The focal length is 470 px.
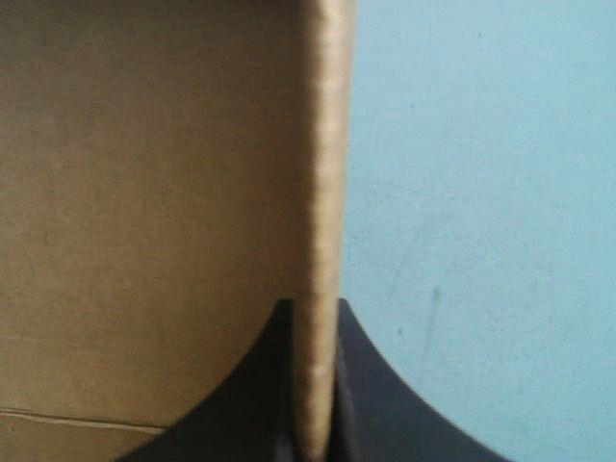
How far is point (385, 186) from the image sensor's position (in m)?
0.359

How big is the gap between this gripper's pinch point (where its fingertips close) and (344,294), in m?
0.219

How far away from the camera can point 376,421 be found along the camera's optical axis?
69 mm

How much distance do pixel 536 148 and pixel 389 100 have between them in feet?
0.402

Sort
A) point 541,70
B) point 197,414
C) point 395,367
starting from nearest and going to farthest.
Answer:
1. point 197,414
2. point 395,367
3. point 541,70

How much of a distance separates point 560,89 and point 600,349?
0.205m

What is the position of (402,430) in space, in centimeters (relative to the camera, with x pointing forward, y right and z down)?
(6.7, 1.3, 3.1)

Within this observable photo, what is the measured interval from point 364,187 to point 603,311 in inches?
7.84

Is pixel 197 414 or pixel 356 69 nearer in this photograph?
pixel 197 414

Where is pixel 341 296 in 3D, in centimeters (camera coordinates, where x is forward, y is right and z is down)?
(33.8, 2.5, 6.3)

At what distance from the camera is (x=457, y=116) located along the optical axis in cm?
37.8

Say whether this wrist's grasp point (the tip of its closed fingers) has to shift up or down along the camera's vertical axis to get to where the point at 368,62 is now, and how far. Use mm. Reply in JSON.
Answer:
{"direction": "up", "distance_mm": 150}

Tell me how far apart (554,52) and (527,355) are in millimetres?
247

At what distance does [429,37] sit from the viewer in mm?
392

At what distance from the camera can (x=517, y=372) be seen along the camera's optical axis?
338mm

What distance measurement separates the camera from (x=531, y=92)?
15.32 inches

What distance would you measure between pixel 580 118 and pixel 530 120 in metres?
0.043

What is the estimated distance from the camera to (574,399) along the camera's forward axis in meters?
0.338

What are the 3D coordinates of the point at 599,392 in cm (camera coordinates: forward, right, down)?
(34.2, 20.8, 13.1)

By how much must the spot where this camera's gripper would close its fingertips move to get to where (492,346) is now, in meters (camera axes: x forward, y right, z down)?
(0.218, 0.131, 0.066)

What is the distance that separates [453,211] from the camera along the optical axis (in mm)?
360

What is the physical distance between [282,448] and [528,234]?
1.130ft

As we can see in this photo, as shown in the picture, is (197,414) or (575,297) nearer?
(197,414)

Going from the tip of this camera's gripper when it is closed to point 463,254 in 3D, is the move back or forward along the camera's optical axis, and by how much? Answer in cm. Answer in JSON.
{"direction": "forward", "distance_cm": 23.2}

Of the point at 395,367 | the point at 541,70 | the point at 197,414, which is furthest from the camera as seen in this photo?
the point at 541,70

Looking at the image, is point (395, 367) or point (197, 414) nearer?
point (197, 414)

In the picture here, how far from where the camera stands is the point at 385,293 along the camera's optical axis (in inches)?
13.43
